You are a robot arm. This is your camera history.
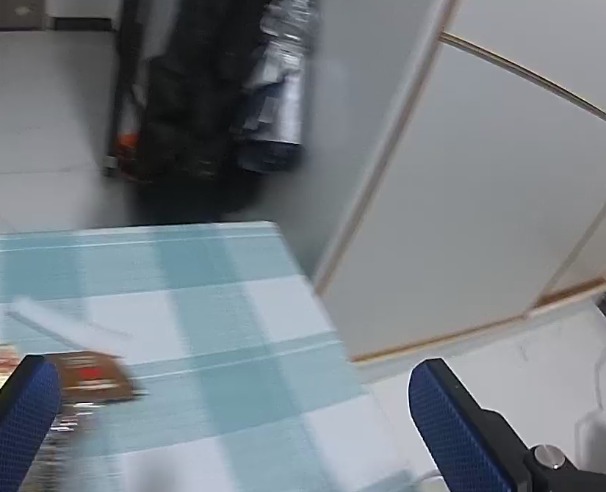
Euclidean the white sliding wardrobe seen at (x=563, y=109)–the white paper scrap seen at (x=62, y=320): 659 millimetres
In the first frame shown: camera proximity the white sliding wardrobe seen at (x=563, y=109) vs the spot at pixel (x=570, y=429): the white sliding wardrobe seen at (x=563, y=109)
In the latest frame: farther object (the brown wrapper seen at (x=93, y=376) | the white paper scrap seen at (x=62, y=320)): the white paper scrap
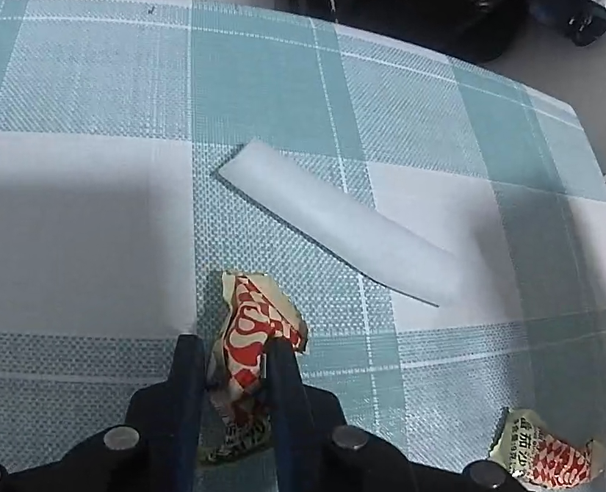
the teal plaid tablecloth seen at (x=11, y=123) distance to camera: 128 millimetres
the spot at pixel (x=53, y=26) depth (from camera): 149 millimetres
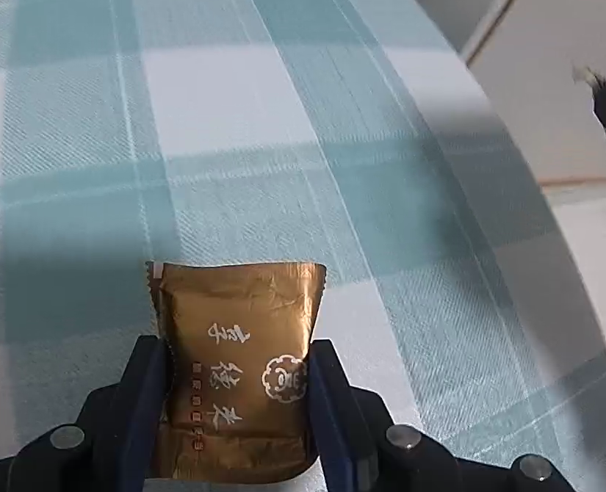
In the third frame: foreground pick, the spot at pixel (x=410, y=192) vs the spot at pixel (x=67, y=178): the spot at pixel (x=67, y=178)
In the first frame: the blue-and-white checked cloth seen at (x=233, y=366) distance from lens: 344 millimetres
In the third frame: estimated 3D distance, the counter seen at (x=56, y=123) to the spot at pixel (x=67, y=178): 31 millimetres
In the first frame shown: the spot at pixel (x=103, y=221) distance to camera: 1013 millimetres
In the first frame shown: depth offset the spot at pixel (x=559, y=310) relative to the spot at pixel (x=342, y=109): 846 millimetres
